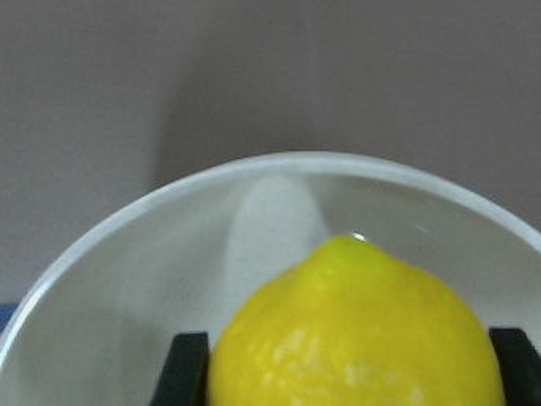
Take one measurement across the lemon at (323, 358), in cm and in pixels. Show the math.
True span ~ 5.4 cm
Edge pixels: (211, 358), (494, 358)
Span in pixels = 494 - 211 = 283 px
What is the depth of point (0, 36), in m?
0.215
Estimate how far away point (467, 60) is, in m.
0.211
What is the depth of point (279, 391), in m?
0.127
